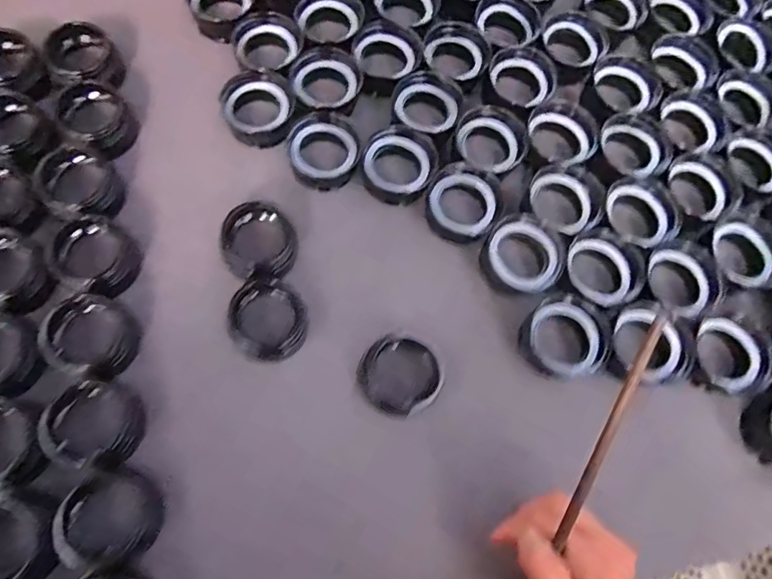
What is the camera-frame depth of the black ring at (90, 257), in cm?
40.3
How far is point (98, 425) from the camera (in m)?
0.352
